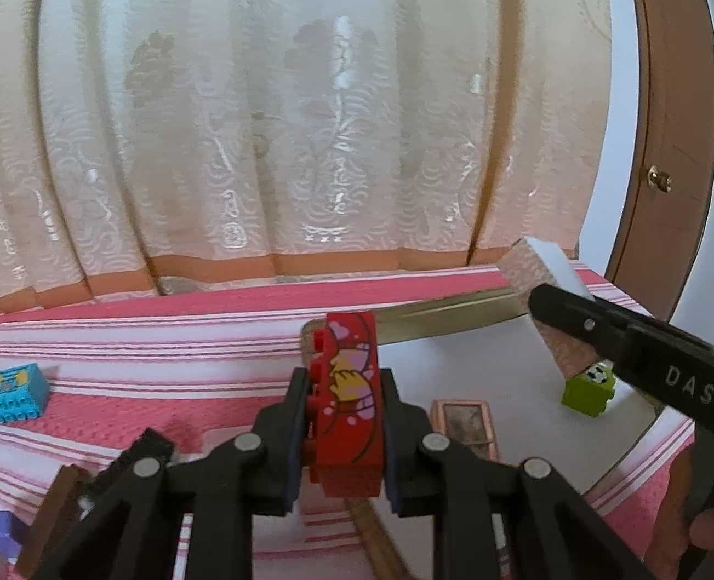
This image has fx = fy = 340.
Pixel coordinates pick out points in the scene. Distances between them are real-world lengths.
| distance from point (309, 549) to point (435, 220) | 39 centimetres |
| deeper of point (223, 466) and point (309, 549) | point (309, 549) |
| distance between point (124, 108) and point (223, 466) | 39 centimetres |
